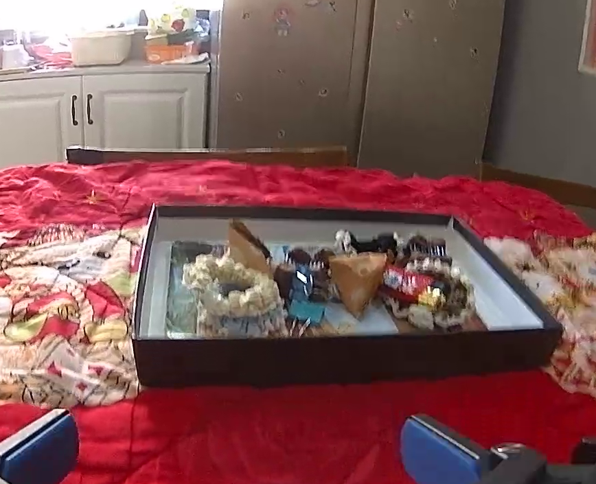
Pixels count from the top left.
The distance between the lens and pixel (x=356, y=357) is 33 centimeters.
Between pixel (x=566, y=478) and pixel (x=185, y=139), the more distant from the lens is pixel (x=185, y=139).
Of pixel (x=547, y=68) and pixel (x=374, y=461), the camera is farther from pixel (x=547, y=68).
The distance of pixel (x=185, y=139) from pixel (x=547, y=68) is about 128 centimeters.
